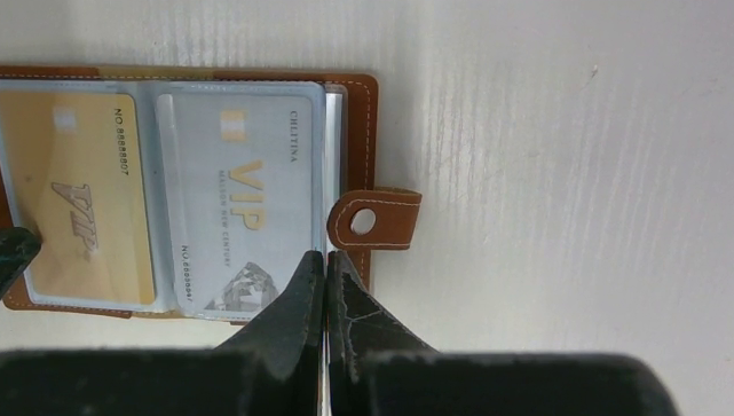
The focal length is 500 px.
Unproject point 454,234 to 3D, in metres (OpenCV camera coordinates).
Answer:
(0.034, 0.010, 0.196)

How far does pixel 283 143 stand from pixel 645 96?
0.127 meters

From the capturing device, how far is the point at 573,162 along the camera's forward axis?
0.186 m

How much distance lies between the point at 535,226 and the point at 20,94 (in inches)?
7.92

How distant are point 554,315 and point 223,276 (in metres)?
0.135

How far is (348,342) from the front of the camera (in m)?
0.080

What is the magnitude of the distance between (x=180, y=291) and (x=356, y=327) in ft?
0.433

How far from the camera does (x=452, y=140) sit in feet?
0.603

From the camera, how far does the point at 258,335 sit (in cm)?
8.2

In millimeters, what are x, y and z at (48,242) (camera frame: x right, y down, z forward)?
(-130, 14, 192)

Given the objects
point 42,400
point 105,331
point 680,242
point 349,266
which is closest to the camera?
point 42,400

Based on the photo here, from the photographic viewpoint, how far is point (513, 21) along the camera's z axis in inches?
6.67

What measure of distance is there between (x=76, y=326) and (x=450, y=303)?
0.550ft

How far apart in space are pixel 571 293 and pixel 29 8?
234mm

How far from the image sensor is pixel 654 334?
0.210m

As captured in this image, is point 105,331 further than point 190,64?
Yes

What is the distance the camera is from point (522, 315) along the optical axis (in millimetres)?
208

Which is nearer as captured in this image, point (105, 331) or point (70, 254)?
point (70, 254)

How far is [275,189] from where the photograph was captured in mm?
181

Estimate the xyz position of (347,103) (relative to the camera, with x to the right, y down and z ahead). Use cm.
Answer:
(-0.7, -3.7, 17.5)

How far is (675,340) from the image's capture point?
0.211 metres

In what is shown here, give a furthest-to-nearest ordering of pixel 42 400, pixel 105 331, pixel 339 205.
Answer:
pixel 105 331, pixel 339 205, pixel 42 400
